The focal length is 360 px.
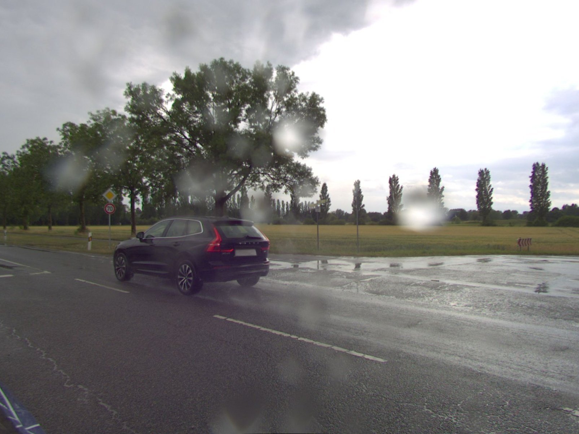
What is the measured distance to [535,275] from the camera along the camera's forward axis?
1181 cm

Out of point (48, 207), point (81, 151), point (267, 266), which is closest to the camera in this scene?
point (267, 266)

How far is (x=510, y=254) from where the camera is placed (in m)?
22.3

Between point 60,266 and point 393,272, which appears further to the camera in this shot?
point 60,266

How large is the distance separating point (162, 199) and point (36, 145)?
22974 millimetres

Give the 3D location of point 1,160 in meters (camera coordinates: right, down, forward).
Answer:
(-31.10, -5.97, 38.99)

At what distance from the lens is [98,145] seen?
32.1 m

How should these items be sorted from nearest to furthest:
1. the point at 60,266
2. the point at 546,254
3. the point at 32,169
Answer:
the point at 60,266 < the point at 546,254 < the point at 32,169

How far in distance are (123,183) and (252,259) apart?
118 ft

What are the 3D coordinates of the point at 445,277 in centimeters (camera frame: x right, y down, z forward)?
(462, 175, 1068)

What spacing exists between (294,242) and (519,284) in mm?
6873

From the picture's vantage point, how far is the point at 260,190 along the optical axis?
103 ft

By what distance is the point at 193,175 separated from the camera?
85.3ft

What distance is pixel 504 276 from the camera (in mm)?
11509

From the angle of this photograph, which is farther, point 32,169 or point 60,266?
point 32,169

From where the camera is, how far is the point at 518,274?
461 inches

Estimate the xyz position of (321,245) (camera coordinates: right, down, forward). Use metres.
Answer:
(1.71, 1.44, 19.24)

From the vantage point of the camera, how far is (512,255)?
22.1m

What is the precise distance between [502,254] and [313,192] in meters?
12.1

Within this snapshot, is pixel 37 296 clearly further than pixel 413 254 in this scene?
No

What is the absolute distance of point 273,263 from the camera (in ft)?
20.5

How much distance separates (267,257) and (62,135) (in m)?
45.3

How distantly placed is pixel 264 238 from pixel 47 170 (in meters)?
40.4
